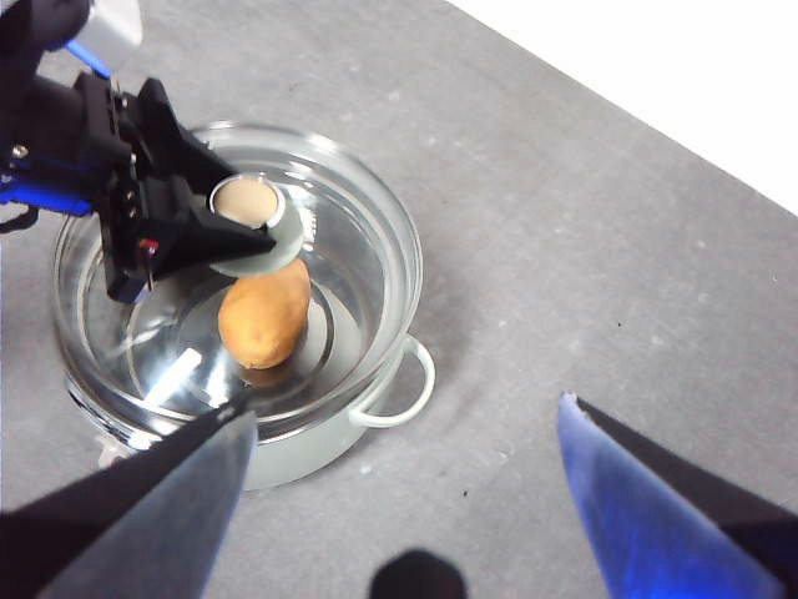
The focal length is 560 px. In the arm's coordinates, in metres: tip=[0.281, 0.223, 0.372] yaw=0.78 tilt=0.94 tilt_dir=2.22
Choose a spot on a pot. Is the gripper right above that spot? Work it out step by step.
Pot: at (293, 454)
Where the gripper would land: (321, 573)
Gap right in the picture ≈ -0.030 m
Gap up in the picture ≈ 0.061 m
Picture right, in the arm's axes = (cos(yaw), sin(yaw)) = (cos(0.78), sin(0.78)) = (0.711, 0.703)
Picture up, in the arm's axes = (-sin(yaw), cos(yaw)) = (-0.703, 0.711)
Move = gap right · picture right + gap up · picture up = -0.030 · (0.711, 0.703) + 0.061 · (-0.703, 0.711) = (-0.064, 0.022) m
Goal = tip + move = (0.281, 0.223) + (-0.064, 0.022) = (0.217, 0.245) m
Distance to move = √((-0.064)² + 0.022²) = 0.068 m
Lined up (within 0.02 m)? 0.068 ≥ 0.02, so no
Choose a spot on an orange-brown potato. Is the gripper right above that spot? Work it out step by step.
Orange-brown potato: at (263, 311)
Where the gripper would land: (321, 573)
Gap right in the picture ≈ -0.063 m
Gap up in the picture ≈ 0.161 m
Picture right, in the arm's axes = (cos(yaw), sin(yaw)) = (cos(0.78), sin(0.78)) = (0.711, 0.703)
Picture up, in the arm's axes = (-sin(yaw), cos(yaw)) = (-0.703, 0.711)
Move = gap right · picture right + gap up · picture up = -0.063 · (0.711, 0.703) + 0.161 · (-0.703, 0.711) = (-0.158, 0.070) m
Goal = tip + move = (0.281, 0.223) + (-0.158, 0.070) = (0.123, 0.293) m
Distance to move = √((-0.158)² + 0.070²) = 0.173 m
Lined up (within 0.02 m)? 0.173 ≥ 0.02, so no
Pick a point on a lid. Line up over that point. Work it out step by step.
Lid: at (355, 237)
Where the gripper would land: (321, 573)
Gap right in the picture ≈ 0.000 m
Gap up in the picture ≈ 0.221 m
Picture right, in the arm's axes = (cos(yaw), sin(yaw)) = (cos(0.78), sin(0.78)) = (0.711, 0.703)
Picture up, in the arm's axes = (-sin(yaw), cos(yaw)) = (-0.703, 0.711)
Move = gap right · picture right + gap up · picture up = 0.000 · (0.711, 0.703) + 0.221 · (-0.703, 0.711) = (-0.155, 0.157) m
Goal = tip + move = (0.281, 0.223) + (-0.155, 0.157) = (0.126, 0.380) m
Distance to move = √((-0.155)² + 0.157²) = 0.221 m
Lined up before moving (within 0.02 m)? 0.221 ≥ 0.02, so no
